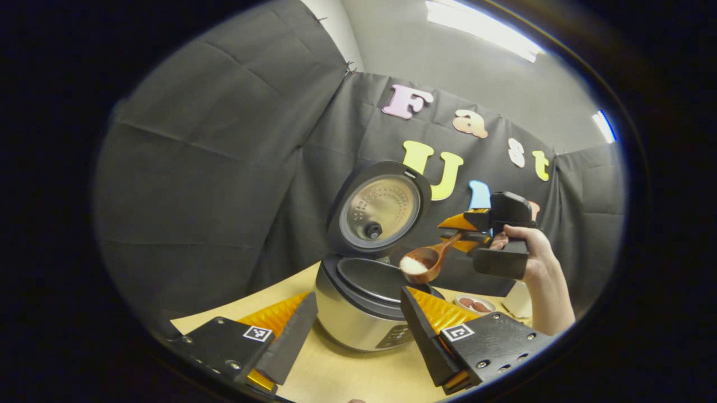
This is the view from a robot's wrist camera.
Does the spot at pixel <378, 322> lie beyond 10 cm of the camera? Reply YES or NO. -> YES
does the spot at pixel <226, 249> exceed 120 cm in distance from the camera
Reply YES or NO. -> NO
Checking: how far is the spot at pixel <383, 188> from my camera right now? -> 39.0 cm
